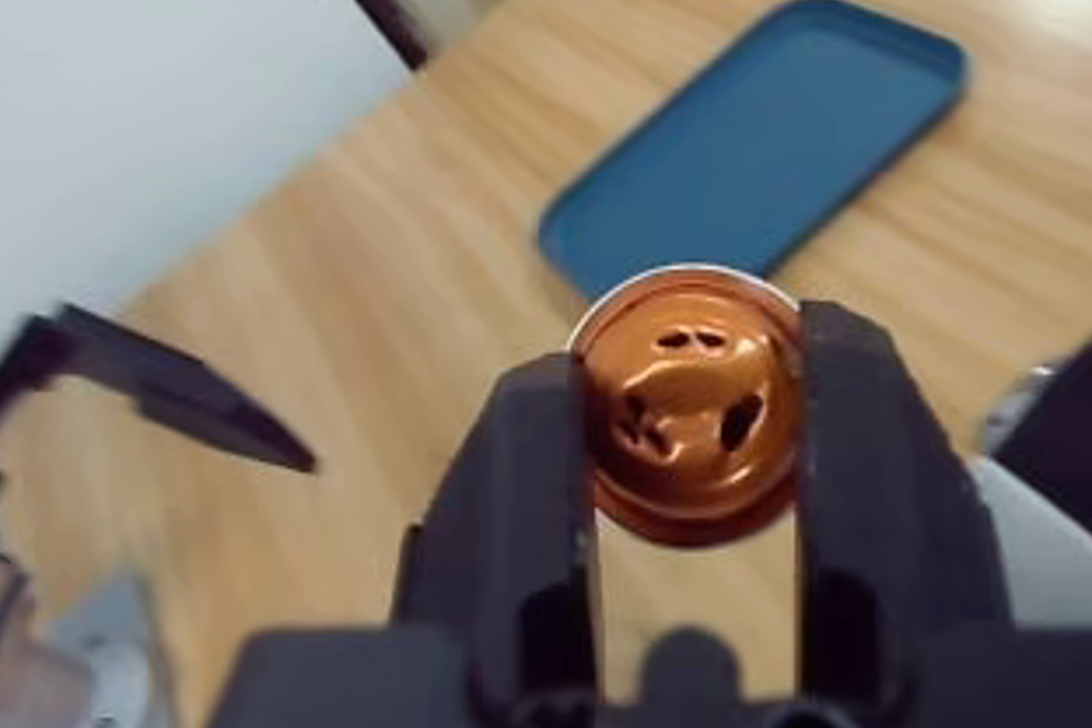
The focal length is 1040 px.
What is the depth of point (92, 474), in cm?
68.7
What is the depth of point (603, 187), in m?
0.628
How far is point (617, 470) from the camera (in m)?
0.115
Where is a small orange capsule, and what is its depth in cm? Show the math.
Position in the image: (694, 407)
Edges: (687, 267), (687, 547)
Size in the image = 547 - 267 = 280 px
Real size: about 3.1 cm
Distance from the camera = focal length * real size / size in the image = 1040 * 3.1 / 280 = 11.5 cm
